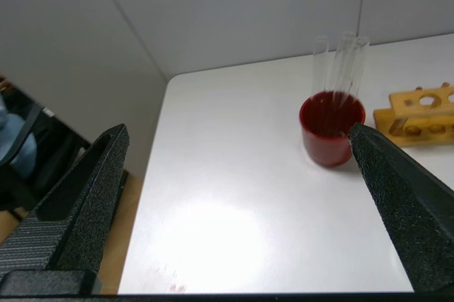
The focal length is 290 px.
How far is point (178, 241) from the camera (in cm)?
44.5
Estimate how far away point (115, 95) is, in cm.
74.9
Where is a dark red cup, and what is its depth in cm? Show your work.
Pixel: (332, 111)
Edge pixels: (315, 161), (341, 92)
Size in the image = √((341 − 315)² + (161 − 92)²) = 74 px
Actual size ≈ 10.5 cm
Distance = focal length × actual size ÷ size in the image = 290 × 10.5 ÷ 74 = 41.1 cm
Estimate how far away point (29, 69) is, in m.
0.700
